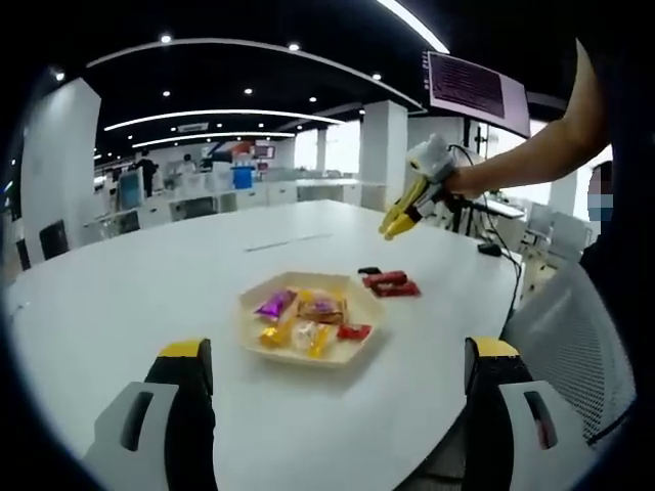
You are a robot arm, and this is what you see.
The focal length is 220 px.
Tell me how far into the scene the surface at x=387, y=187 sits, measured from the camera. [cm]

419.8 cm

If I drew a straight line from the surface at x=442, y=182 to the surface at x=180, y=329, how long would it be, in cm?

51.1 cm

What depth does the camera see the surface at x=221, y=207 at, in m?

2.816 m

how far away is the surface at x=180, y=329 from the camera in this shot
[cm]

25.0 cm

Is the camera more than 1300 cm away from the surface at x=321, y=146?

no

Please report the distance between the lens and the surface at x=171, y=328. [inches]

9.7 in

